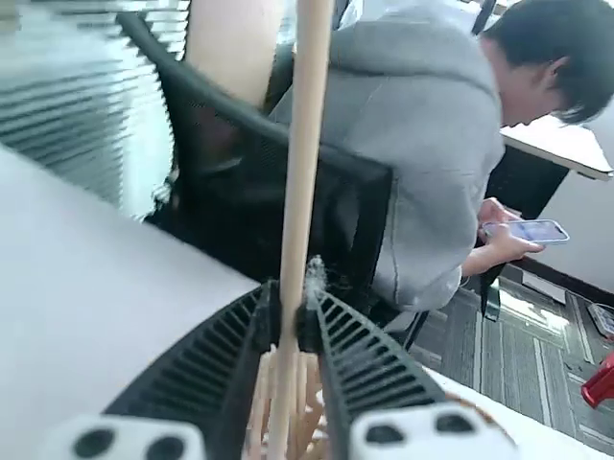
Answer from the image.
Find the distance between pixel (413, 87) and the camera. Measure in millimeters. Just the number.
567

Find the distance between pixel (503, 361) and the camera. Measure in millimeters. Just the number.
1669

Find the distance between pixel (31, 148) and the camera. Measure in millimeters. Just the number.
779

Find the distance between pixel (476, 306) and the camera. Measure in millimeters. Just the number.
1914

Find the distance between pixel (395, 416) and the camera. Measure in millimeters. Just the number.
77

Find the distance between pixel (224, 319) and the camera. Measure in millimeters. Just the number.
113

